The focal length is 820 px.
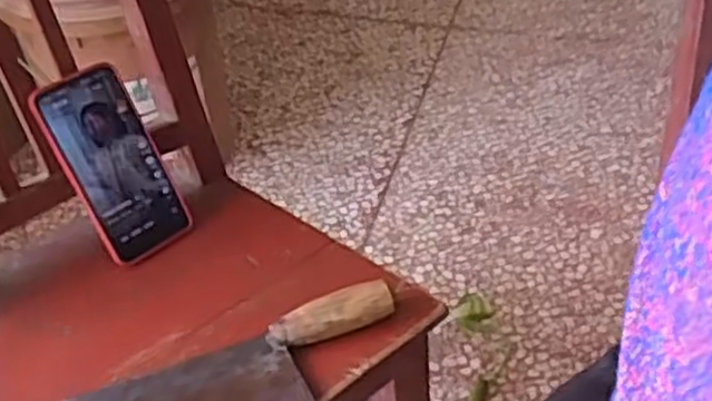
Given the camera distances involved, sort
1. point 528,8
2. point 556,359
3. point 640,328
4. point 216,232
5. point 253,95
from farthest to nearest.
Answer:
point 528,8, point 253,95, point 556,359, point 216,232, point 640,328

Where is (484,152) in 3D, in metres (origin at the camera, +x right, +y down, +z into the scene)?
(0.212, -0.080, 1.346)

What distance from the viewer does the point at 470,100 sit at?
1.459 m

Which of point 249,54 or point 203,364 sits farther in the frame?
point 249,54

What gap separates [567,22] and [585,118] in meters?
0.319

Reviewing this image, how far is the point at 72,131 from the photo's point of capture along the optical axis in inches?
27.01

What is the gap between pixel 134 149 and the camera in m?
0.715

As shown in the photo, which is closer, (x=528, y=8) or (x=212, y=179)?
(x=212, y=179)

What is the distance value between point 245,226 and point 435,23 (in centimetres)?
103.9

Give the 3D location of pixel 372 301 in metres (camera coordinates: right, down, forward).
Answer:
(0.013, 0.077, 0.629)

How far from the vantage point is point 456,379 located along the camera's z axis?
39.79 inches

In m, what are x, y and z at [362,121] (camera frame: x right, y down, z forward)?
(0.012, -0.136, 1.417)

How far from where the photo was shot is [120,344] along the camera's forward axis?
2.128 ft

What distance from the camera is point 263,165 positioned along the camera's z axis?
134.0cm

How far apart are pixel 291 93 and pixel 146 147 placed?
800 mm

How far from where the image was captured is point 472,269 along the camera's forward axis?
114.8cm

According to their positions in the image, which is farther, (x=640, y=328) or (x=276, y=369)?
(x=276, y=369)

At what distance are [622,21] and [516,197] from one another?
0.592 meters

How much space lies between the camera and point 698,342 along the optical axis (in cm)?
17.0

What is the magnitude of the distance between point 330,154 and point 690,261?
1.187m

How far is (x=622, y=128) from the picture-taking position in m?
1.374

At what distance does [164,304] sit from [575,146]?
2.845 feet

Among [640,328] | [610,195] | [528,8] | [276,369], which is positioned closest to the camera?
[640,328]
